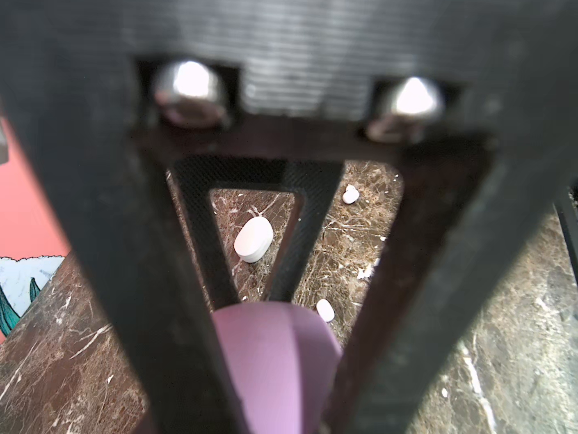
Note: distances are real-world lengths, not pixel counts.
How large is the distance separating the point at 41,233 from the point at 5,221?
60mm

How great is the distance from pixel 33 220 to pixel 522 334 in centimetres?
71.0

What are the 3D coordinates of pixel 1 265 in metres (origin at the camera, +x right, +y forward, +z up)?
(-0.498, 0.430, -0.079)

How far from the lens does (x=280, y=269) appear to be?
107mm

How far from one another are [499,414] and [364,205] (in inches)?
8.54

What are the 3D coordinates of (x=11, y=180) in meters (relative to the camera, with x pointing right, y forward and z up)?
(-0.490, 0.432, 0.060)

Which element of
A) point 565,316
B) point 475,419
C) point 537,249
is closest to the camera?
point 475,419

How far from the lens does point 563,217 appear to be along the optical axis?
0.308m

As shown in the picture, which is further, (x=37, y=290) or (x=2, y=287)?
(x=37, y=290)

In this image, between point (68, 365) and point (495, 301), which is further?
point (68, 365)

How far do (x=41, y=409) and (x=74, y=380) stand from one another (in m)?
0.048

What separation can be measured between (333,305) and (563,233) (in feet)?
0.755

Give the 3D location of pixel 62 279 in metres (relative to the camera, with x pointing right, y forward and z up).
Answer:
(-0.404, 0.457, -0.105)

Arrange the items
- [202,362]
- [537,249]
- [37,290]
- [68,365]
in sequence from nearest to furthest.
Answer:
1. [202,362]
2. [537,249]
3. [68,365]
4. [37,290]

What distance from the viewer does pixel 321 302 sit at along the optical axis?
0.311 metres

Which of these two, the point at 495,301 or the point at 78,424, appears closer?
the point at 495,301

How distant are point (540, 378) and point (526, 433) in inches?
1.57

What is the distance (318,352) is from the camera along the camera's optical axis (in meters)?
0.069

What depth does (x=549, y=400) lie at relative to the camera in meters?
0.238

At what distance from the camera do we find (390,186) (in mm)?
385

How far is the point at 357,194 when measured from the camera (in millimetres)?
390

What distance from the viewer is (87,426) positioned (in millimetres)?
308

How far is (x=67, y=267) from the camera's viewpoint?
18.57 inches
